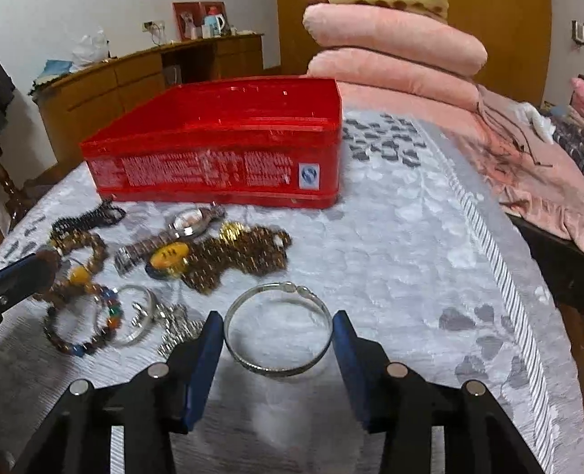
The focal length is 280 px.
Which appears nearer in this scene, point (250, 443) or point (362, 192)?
point (250, 443)

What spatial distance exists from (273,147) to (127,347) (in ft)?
0.52

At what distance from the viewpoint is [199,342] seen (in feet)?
0.29

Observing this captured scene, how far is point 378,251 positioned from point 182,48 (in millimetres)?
2089

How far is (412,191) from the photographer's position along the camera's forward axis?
240 mm

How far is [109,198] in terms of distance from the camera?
22.5 centimetres

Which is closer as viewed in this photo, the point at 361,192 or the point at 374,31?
the point at 361,192

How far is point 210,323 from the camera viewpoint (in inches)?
4.06

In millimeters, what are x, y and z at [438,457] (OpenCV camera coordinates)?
(68, 97, 81)

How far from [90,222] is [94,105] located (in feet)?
4.97

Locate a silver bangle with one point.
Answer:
(278, 330)

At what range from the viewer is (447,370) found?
0.12 m

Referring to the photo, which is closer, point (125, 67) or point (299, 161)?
point (299, 161)

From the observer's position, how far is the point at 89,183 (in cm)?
27.6

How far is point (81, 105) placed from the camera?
1.07 meters

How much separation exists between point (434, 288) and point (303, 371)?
9.8 centimetres

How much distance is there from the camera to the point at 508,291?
150 mm

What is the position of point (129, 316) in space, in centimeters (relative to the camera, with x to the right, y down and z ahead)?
(-9.8, 4.8, 14.3)
